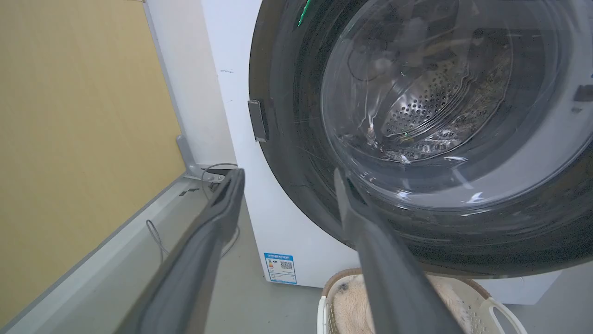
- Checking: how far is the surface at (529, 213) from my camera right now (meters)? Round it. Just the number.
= 0.32
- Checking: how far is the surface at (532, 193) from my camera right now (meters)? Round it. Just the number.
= 0.32
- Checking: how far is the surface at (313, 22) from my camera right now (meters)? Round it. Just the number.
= 0.27
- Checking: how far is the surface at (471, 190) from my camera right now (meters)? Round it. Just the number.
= 0.37
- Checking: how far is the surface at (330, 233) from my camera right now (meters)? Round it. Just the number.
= 0.42
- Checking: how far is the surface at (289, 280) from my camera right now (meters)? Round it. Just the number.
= 0.56
